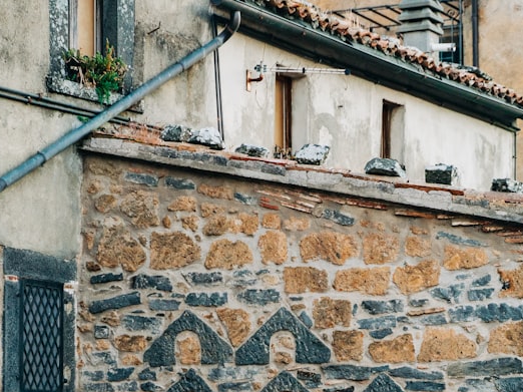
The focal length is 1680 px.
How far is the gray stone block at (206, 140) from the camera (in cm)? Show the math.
Edges: (190, 136), (224, 145)
True size ~ 23.9 cm
Apparent size = sqrt((224 - 190)**2 + (145 - 136)**2) = 35 px
Depth = focal length * true size / apparent size = 1680 * 23.9 / 35 = 1147.2 cm
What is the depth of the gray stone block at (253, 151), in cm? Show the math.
Edges: (236, 148), (268, 153)
True size ~ 22.1 cm
Apparent size = sqrt((268 - 236)**2 + (153 - 148)**2) = 32 px
Depth = focal length * true size / apparent size = 1680 * 22.1 / 32 = 1160.2 cm
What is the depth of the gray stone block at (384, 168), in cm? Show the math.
Edges: (364, 168), (404, 171)
True size ~ 26.6 cm
Apparent size = sqrt((404 - 364)**2 + (171 - 168)**2) = 40 px
Depth = focal length * true size / apparent size = 1680 * 26.6 / 40 = 1117.2 cm
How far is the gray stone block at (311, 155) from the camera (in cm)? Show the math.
Edges: (294, 152), (328, 156)
True size ~ 22.7 cm
Apparent size = sqrt((328 - 294)**2 + (156 - 152)**2) = 34 px
Depth = focal length * true size / apparent size = 1680 * 22.7 / 34 = 1121.6 cm
